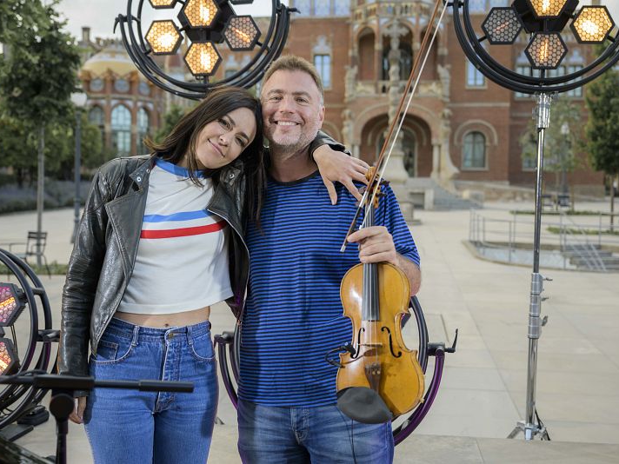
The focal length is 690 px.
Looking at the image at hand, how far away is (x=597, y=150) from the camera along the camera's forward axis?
934 inches

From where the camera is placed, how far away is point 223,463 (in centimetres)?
365

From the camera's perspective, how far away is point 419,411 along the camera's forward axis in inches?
122

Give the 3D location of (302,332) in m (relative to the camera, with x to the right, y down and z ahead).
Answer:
(-0.02, 0.34, 2.31)

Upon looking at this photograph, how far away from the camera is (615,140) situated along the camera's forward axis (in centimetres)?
2352

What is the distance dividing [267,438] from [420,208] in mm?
31454

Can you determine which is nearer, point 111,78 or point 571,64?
point 571,64

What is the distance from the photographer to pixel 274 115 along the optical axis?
2422mm

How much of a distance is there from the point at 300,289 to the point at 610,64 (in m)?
2.42

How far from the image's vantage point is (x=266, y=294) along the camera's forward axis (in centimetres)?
237

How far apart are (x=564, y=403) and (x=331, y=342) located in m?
3.67

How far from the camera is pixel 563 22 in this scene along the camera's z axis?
3877 millimetres

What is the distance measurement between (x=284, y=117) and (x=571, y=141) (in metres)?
36.0

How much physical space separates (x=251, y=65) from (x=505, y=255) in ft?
42.4

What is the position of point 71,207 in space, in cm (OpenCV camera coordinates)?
(-1318, -137, 3812)

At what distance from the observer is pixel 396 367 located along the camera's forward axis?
212 cm

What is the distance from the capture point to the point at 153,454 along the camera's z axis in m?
2.39

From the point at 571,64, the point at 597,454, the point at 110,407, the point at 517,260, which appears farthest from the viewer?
the point at 571,64

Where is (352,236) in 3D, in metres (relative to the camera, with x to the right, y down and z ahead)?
(0.13, 0.01, 2.09)

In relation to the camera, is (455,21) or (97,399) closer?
(97,399)

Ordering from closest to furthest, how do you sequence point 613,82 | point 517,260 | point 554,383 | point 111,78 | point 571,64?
point 554,383
point 517,260
point 613,82
point 571,64
point 111,78

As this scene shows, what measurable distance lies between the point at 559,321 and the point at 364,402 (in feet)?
23.0
